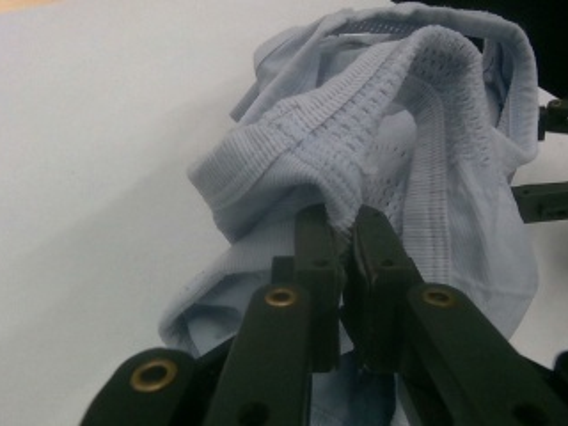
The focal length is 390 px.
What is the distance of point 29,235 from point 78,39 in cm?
17.3

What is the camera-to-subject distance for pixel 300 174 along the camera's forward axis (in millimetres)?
97

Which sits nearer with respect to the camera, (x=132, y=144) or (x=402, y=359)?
(x=402, y=359)

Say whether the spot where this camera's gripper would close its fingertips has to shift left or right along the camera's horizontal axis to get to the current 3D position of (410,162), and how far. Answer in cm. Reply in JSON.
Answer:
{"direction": "right", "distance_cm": 3.0}

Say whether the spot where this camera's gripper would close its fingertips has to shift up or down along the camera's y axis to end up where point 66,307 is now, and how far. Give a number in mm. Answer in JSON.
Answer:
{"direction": "down", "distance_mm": 37}

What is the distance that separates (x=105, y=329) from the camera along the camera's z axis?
0.592ft

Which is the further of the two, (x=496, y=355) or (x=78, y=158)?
(x=78, y=158)

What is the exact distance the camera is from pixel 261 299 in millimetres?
72

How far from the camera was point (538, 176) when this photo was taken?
322mm

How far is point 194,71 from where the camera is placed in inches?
11.95

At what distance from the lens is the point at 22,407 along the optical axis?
157 mm

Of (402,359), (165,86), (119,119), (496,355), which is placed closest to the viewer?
(496,355)

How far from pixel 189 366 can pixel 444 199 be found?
0.093 m

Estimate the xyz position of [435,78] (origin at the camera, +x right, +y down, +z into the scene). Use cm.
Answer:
(5.2, -4.6, 12.9)

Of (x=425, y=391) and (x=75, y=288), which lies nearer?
(x=425, y=391)

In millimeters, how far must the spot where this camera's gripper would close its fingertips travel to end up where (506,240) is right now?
55

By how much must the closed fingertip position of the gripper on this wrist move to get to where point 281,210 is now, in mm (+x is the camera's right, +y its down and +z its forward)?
(-15, -8, 1)

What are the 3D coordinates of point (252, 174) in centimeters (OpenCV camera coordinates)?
(-0.8, -1.0, 10.1)

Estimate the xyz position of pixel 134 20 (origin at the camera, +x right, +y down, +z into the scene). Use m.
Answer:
(-0.125, -0.161, 0.325)

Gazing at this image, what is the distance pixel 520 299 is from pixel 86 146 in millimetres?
239

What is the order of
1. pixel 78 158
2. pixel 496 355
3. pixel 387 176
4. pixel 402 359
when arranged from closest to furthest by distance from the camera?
pixel 496 355, pixel 402 359, pixel 387 176, pixel 78 158

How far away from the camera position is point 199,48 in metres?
0.323

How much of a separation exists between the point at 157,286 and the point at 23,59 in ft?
0.646

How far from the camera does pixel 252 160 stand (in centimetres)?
10.0

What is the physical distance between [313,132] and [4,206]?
0.607 ft

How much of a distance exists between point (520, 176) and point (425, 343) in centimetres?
31.5

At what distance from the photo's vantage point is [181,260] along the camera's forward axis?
0.209m
